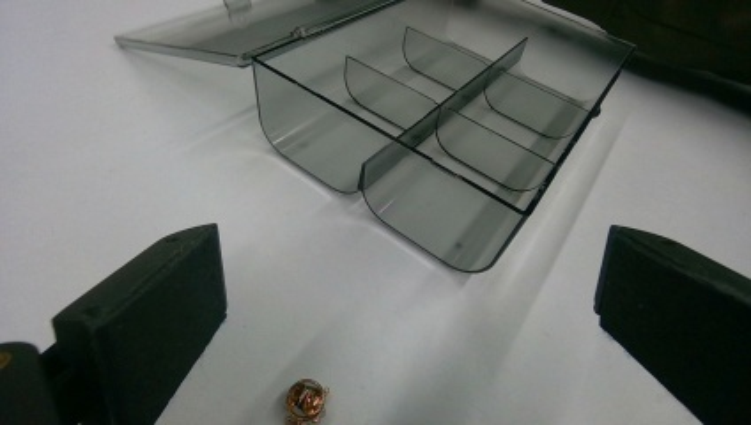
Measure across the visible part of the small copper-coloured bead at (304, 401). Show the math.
Actual size ≈ 1.2 cm
Opposite edges: (286, 401), (325, 401)
Size in pixels = 325 - 286 = 39 px
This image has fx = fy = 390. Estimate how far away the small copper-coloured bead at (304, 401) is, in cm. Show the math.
Distance = focal length · actual size / size in pixels = 390 · 1.2 / 39 = 12.0 cm
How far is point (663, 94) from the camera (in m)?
0.292
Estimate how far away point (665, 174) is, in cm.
22.5
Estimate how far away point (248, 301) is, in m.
0.138
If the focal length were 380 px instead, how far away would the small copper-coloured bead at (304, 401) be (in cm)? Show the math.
Distance = focal length · actual size / size in pixels = 380 · 1.2 / 39 = 11.7 cm
